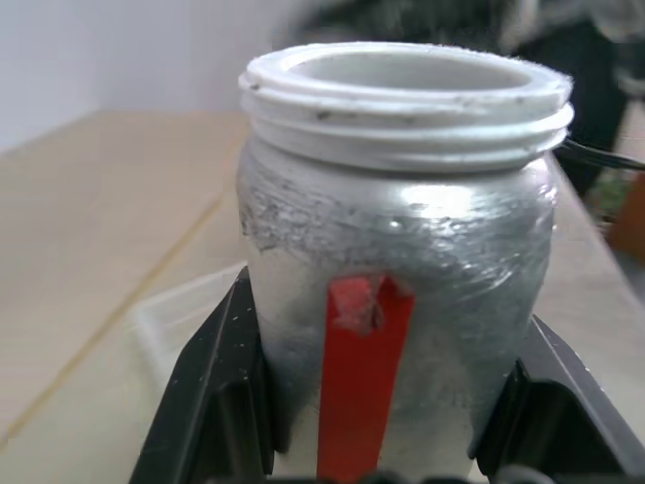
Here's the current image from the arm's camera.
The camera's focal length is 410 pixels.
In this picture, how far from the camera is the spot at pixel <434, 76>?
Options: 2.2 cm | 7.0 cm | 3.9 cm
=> 7.0 cm
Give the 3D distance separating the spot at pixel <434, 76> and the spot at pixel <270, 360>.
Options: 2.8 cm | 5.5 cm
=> 5.5 cm
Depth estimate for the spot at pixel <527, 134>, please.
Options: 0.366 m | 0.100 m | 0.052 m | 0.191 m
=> 0.052 m
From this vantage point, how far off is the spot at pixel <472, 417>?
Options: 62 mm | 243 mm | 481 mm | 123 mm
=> 62 mm
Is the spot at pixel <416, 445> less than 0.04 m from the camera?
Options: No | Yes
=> No
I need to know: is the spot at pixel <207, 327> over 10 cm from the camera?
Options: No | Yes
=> No
